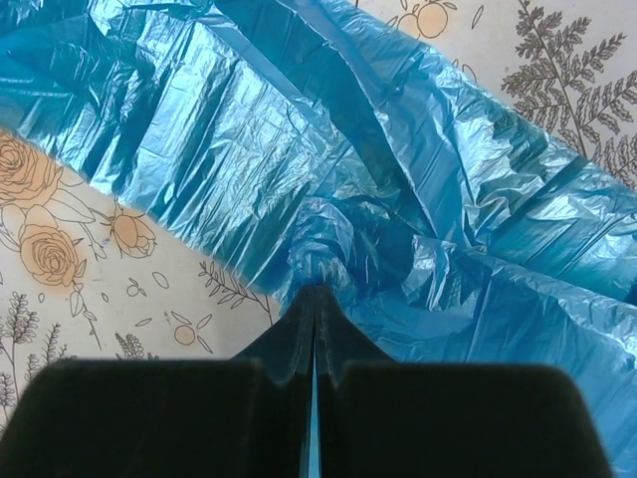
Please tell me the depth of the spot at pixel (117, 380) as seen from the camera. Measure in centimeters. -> 3.3 centimeters or so.
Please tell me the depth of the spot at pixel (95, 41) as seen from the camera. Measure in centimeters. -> 13.4 centimeters or so.
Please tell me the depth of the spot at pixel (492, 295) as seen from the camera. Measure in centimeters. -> 12.8 centimeters or so.
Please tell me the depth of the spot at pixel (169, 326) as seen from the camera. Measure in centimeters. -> 16.4 centimeters or so.
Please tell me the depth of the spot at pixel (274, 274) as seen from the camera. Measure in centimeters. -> 15.0 centimeters or so.
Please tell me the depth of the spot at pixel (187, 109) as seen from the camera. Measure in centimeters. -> 13.8 centimeters or so.
